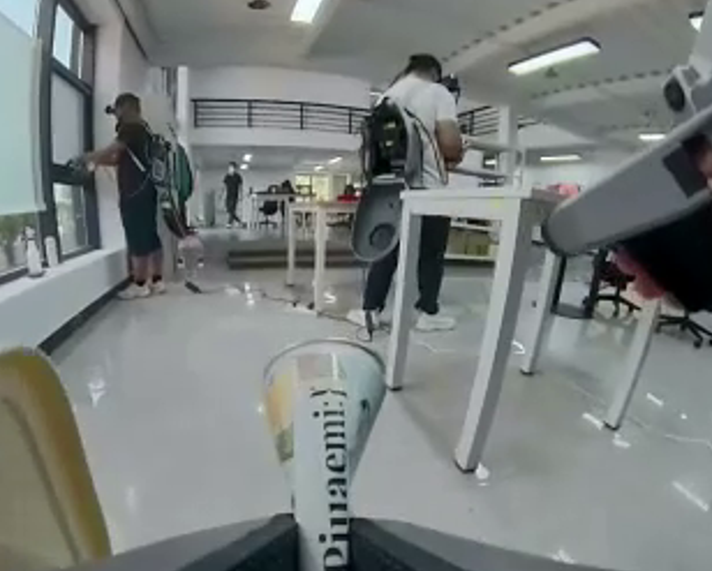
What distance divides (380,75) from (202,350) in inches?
170.34

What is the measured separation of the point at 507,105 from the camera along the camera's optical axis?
17.178 ft

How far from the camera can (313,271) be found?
402.1 cm

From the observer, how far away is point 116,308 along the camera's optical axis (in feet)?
7.302

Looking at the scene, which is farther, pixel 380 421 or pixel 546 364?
pixel 546 364

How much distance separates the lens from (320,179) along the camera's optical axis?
16.961 feet

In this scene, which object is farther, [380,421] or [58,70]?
[58,70]

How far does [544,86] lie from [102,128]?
217.11 inches

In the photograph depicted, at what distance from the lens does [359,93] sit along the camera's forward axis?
16.260 feet

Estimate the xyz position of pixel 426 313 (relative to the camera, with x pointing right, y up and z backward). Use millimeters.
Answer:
(461, -174, -2277)

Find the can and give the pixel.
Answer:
[324,461]

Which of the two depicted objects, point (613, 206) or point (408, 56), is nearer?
point (613, 206)

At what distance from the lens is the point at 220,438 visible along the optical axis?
0.965 metres

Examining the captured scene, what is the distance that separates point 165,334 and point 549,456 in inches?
75.71

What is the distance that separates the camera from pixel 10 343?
107.4 centimetres

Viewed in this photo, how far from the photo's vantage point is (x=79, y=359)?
139.6 cm

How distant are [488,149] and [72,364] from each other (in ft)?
18.266

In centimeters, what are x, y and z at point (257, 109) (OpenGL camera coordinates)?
(-132.6, 253.3, -473.0)
